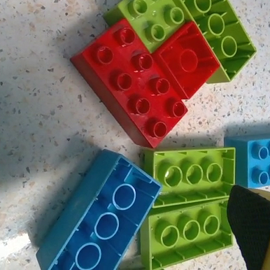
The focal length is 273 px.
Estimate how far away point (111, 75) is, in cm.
13.5
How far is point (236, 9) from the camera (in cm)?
19.7
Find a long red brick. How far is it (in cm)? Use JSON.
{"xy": [134, 85], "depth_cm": 14.0}
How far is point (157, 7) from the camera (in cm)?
14.6
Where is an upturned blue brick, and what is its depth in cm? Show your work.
Position in the image: (103, 214)
Edges: (68, 204), (128, 243)
Size in pixels = sqrt((128 - 68)^2 + (243 - 204)^2) = 72 px
Physical size ≈ 3.5 cm
Depth = focal length * physical size / size in pixels = 273 * 3.5 / 72 = 13.3 cm
